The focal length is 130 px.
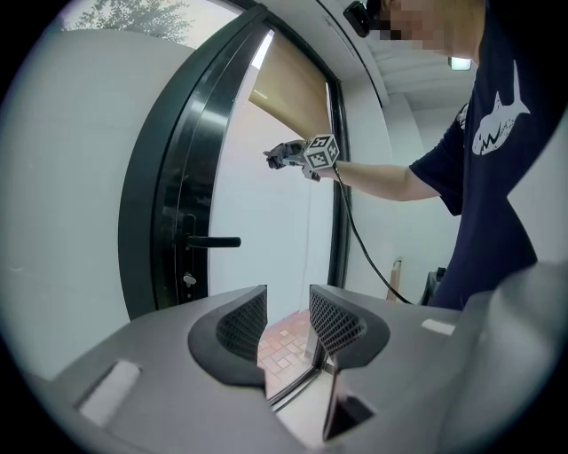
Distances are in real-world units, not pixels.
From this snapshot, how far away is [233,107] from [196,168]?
0.252m

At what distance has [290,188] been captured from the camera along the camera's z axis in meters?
0.524

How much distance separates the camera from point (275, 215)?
0.474 m

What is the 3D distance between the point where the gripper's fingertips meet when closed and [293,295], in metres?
0.517

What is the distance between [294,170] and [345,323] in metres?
0.551

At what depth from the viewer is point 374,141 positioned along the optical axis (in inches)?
29.86

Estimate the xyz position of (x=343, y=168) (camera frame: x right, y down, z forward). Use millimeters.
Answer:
(182, -177, 380)

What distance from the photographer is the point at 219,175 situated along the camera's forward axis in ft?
1.079

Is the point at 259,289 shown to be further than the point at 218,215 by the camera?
No

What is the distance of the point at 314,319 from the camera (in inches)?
3.93

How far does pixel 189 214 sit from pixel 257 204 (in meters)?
0.207

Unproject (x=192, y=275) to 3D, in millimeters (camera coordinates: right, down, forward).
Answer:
(-218, 119, 265)

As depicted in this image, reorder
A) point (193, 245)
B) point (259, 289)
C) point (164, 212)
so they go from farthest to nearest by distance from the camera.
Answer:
point (193, 245), point (164, 212), point (259, 289)

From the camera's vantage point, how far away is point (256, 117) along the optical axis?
15.37 inches

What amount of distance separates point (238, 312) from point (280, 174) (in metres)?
0.479

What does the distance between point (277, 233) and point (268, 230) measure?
4.2 cm

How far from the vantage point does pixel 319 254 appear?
0.700 metres

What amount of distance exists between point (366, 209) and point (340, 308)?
0.896 m

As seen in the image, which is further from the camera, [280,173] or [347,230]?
[347,230]

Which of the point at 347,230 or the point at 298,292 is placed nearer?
the point at 298,292

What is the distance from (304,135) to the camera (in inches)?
22.38

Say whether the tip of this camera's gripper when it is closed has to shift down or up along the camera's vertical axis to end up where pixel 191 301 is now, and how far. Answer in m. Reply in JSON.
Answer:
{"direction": "down", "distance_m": 0.131}

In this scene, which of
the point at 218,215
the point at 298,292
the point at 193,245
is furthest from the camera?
the point at 298,292

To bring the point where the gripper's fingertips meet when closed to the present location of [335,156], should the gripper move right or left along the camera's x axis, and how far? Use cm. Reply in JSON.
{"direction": "right", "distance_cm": 13.9}

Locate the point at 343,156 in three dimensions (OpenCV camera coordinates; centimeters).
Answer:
(41.0, -47.9, 83.8)

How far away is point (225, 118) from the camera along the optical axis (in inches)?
11.96

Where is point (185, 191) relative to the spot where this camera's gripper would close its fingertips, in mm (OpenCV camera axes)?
(-223, -124, 137)
